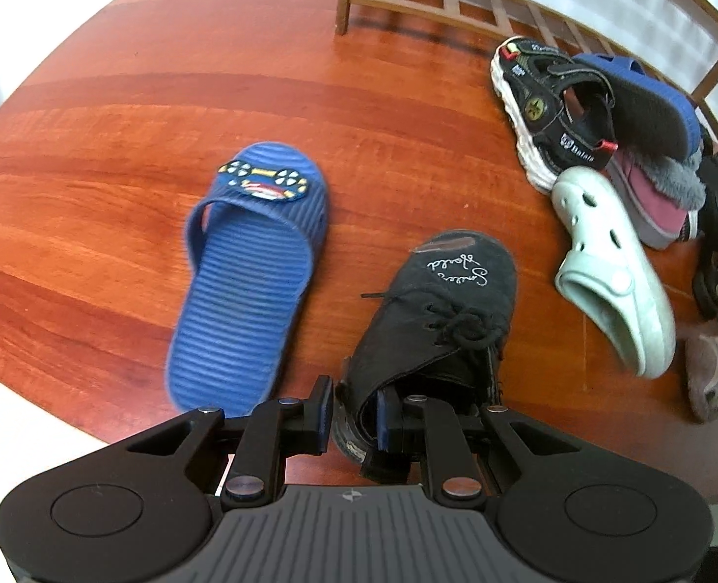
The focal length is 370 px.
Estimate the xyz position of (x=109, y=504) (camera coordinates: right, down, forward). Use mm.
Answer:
(-44, 38, 46)

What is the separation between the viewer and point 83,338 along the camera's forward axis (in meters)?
0.205

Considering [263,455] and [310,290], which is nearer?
[263,455]

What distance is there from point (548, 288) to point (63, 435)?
375 mm

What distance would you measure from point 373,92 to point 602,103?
222mm

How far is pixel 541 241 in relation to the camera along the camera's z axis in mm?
281

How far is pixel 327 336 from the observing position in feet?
0.753

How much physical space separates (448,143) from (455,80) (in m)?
0.113

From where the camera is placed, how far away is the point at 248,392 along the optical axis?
18.8 cm

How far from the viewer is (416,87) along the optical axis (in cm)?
33.8

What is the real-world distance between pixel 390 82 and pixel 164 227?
26.0 cm

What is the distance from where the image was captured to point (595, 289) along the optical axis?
0.210 m

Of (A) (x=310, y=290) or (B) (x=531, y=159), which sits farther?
(B) (x=531, y=159)

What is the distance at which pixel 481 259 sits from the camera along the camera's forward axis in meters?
0.201

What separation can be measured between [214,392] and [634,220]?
39.6cm

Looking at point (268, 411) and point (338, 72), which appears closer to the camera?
point (268, 411)

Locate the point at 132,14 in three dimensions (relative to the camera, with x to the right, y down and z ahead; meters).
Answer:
(-0.366, -0.452, 0.383)

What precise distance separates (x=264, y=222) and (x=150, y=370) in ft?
0.402

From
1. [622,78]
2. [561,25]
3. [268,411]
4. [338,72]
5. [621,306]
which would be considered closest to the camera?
[268,411]

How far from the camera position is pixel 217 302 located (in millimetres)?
207

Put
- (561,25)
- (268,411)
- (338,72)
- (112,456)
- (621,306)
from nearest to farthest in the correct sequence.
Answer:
1. (112,456)
2. (268,411)
3. (621,306)
4. (338,72)
5. (561,25)

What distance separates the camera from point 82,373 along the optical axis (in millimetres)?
196

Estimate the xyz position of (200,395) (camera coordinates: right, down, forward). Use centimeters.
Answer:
(-8.7, 5.7, 18.3)
